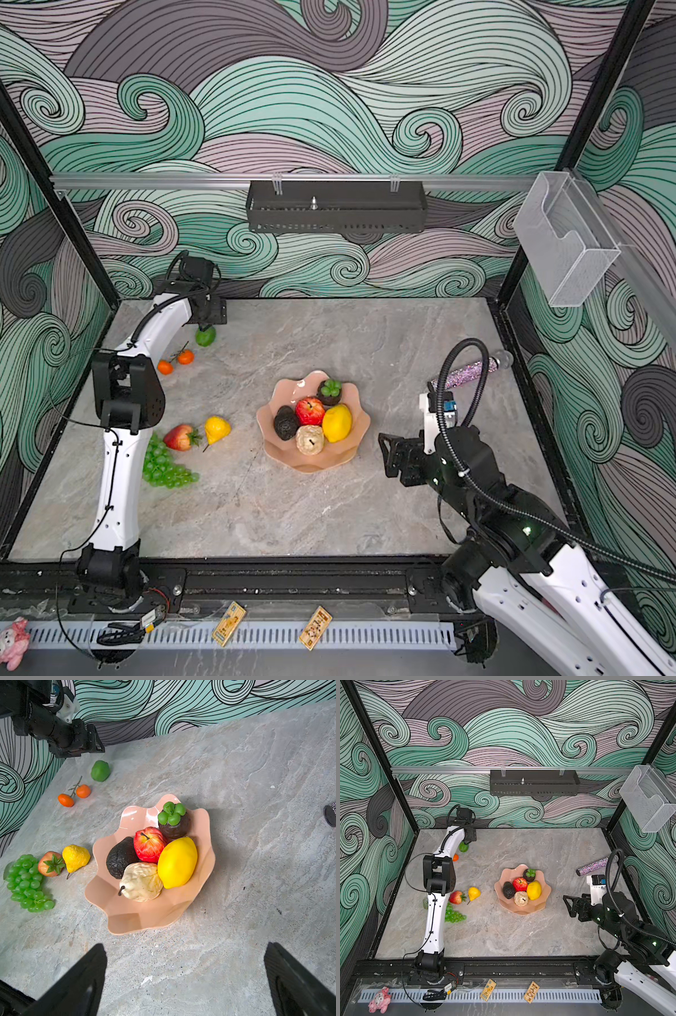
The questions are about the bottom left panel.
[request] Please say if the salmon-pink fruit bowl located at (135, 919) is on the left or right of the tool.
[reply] left
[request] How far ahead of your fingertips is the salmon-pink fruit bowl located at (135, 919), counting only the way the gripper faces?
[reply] 16.5 centimeters
